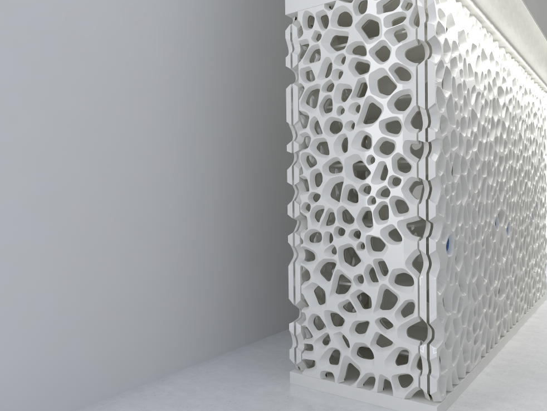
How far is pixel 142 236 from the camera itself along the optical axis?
4210mm

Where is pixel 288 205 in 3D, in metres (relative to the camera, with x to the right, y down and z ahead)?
(0.13, 0.00, 4.17)

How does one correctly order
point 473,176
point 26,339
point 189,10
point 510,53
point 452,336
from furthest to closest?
1. point 510,53
2. point 189,10
3. point 473,176
4. point 452,336
5. point 26,339

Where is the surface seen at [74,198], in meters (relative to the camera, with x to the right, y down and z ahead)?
(-1.49, -0.05, 3.71)

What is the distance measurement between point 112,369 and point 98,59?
2461 mm

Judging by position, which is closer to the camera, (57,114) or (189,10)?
(57,114)

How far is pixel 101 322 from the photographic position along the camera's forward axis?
3893 millimetres

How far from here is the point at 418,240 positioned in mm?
3528

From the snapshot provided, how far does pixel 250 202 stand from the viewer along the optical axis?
5373 mm

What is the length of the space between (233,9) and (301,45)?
140 cm

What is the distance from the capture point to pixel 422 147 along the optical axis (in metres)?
4.42

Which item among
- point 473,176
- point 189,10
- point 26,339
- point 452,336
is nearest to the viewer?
point 26,339

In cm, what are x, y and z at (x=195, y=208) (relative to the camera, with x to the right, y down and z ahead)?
(-75, 3, 471)

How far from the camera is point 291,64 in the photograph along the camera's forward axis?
419 cm

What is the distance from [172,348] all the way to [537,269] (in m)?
5.11

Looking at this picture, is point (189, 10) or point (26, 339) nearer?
point (26, 339)

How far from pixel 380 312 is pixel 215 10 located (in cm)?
331

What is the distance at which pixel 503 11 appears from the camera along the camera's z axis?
14.0 ft

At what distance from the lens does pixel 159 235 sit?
4357 millimetres

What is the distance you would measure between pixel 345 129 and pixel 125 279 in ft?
7.08

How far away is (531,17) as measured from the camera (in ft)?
14.5

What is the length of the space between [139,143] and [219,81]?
123cm
